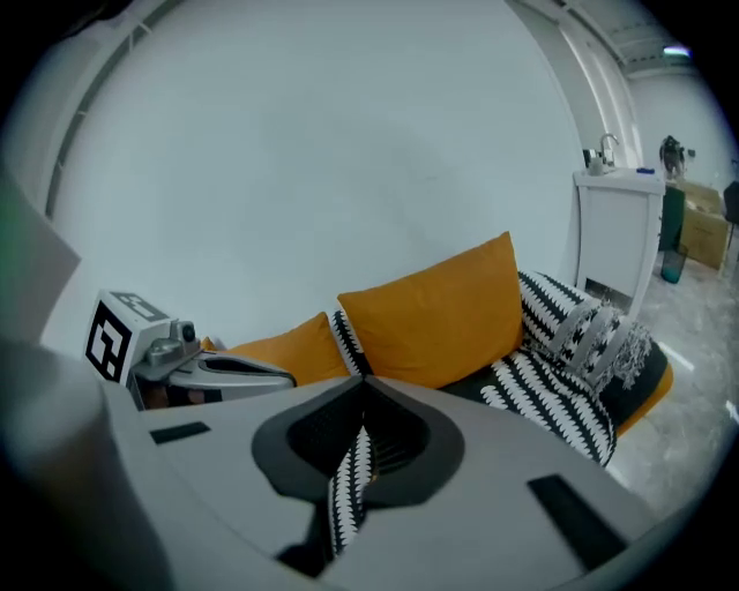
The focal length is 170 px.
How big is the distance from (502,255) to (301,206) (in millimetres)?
613

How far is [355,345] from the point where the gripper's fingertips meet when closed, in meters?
0.485

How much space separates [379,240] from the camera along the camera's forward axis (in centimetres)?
55.6

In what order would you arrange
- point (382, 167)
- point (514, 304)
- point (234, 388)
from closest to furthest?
point (234, 388) → point (514, 304) → point (382, 167)

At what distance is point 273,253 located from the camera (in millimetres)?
540

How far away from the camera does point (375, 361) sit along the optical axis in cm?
47.9

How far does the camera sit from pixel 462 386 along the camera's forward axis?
17.72 inches

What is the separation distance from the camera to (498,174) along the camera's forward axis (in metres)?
0.486

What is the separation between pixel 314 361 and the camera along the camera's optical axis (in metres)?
0.455

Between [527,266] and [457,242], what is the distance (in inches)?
17.05

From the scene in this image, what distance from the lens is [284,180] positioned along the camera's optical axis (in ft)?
1.487

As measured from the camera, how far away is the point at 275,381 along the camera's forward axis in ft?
0.421

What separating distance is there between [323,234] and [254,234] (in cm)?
24.0

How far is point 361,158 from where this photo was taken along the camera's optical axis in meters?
0.450

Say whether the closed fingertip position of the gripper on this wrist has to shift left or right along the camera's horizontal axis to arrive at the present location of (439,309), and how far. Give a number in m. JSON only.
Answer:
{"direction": "right", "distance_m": 0.182}

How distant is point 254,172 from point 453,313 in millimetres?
719

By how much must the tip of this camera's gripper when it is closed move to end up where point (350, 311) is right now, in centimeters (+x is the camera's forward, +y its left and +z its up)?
(34.7, 4.1, 0.6)

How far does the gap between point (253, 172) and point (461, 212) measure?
70.4 centimetres

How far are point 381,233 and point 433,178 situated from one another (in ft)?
0.831

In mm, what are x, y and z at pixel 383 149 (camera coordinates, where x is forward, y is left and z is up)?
(442, -47, 439)

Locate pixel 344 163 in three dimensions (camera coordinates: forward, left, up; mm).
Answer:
(453, 72, 393)

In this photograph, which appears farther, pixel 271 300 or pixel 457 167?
pixel 271 300

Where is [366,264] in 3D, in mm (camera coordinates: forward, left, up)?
(584, 7, 96)

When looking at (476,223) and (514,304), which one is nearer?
(514,304)

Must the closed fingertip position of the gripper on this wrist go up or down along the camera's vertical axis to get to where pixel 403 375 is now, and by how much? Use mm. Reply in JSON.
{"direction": "down", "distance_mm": 181}

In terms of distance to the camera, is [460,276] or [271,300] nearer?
[460,276]

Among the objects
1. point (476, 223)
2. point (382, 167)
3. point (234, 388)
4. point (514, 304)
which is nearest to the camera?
point (234, 388)
